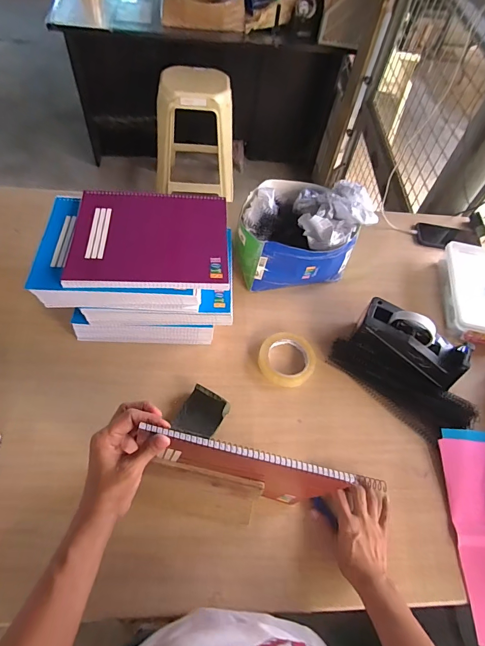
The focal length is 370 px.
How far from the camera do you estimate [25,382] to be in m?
0.649

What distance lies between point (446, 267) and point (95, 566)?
88.1 centimetres

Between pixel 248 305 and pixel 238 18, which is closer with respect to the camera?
pixel 248 305

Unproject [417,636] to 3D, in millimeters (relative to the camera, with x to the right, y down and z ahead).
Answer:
(205, 367, 434)

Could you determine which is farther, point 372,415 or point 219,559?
point 372,415

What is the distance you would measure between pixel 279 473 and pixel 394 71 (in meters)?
1.759

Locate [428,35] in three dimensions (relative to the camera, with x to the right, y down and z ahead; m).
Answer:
(0.723, -1.115, 1.434)

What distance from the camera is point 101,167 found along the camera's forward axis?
2596 mm

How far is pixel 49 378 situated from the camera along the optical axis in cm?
66.6

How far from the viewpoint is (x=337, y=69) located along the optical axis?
217.8 cm

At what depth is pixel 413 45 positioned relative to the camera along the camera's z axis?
4.969ft

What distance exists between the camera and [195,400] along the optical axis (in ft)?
2.084

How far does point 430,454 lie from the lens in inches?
25.62

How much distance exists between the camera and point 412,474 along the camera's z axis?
0.632 meters

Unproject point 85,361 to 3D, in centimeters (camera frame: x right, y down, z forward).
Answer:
(-29.6, 7.2, 69.8)

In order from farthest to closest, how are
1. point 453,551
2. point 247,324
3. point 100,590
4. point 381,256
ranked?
1. point 381,256
2. point 247,324
3. point 453,551
4. point 100,590

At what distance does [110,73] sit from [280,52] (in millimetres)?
979

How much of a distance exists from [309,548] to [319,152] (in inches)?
102.77

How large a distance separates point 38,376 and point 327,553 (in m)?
0.559

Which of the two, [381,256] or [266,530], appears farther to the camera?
[381,256]

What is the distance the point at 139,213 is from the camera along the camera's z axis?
0.642 metres

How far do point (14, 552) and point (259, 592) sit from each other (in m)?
0.362

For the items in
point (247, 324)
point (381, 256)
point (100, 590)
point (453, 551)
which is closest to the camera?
point (100, 590)
